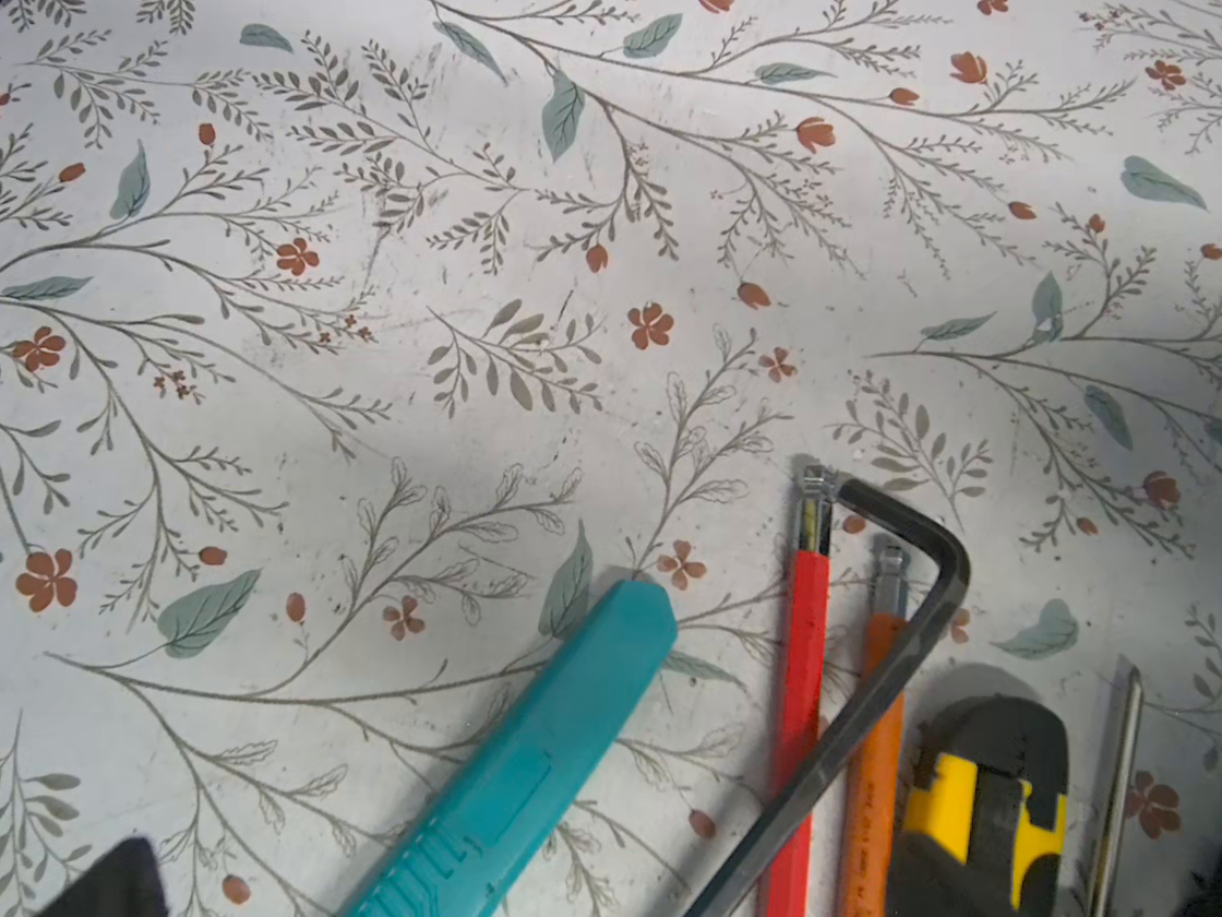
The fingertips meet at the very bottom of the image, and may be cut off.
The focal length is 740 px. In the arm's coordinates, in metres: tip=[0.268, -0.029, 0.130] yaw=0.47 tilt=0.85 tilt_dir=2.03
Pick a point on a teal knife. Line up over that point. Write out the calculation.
Teal knife: pixel (469, 849)
Where the gripper would land: (511, 830)
Gap right in the picture ≈ -0.011 m
Gap up in the picture ≈ -0.004 m
Picture right, in the arm's axes = (cos(yaw), sin(yaw)) = (cos(0.47), sin(0.47)) = (0.892, 0.453)
Picture up, in the arm's axes = (-sin(yaw), cos(yaw)) = (-0.453, 0.892)
Move = gap right · picture right + gap up · picture up = -0.011 · (0.892, 0.453) + (-0.004) · (-0.453, 0.892) = (-0.008, -0.009) m
Target = tip + move = (0.268, -0.029) + (-0.008, -0.009) = (0.260, -0.038) m
Length of the move = √((-0.008)² + (-0.009)²) = 0.012 m
Lined up before moving (within 0.02 m)? 0.012 < 0.02, so yes
